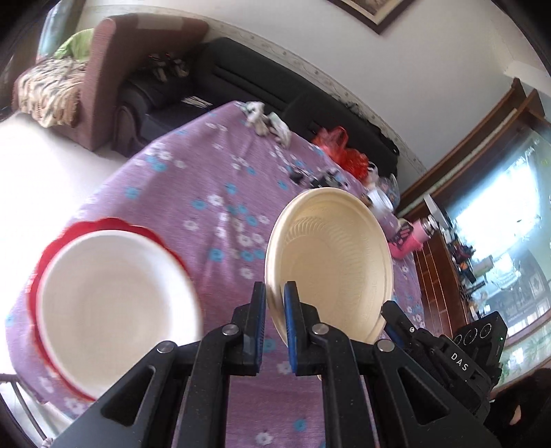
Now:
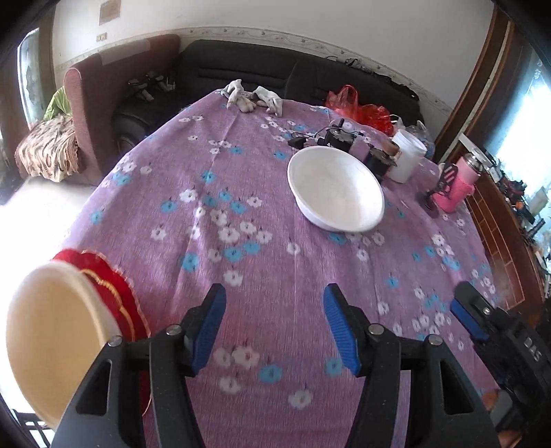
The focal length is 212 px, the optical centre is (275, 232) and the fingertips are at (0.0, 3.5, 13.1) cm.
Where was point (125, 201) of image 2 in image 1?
[160, 187]
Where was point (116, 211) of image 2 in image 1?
[151, 194]
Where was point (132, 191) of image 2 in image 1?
[167, 180]
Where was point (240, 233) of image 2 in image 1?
[252, 241]
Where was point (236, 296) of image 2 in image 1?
[247, 286]
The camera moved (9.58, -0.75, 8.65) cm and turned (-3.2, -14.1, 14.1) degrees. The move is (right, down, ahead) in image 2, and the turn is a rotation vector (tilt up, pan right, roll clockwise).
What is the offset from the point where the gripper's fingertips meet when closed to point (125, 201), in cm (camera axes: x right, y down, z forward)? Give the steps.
Same point in image 1: (160, 187)
Lens distortion: too large to triangulate
Depth by eye ≈ 24.7 cm
Right of the camera ≈ -21.6 cm
Down from the camera ≈ -4.4 cm
Offset = (right, down, depth) - fingertips = (-21.6, -4.4, 24.7) - (0.0, 3.5, 13.1) = (-21.6, -7.9, 11.6) cm
If I closed now, would that point be between the fingertips? no
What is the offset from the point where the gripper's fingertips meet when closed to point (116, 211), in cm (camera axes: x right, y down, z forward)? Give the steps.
Same point in image 1: (151, 194)
Lens distortion: too large to triangulate
Depth by eye ≈ 23.5 cm
Right of the camera ≈ -22.3 cm
Down from the camera ≈ -2.9 cm
Offset = (right, down, depth) - fingertips = (-22.3, -2.9, 23.5) - (0.0, 3.5, 13.1) = (-22.3, -6.4, 10.4) cm
If I closed now, would that point be between the fingertips? no
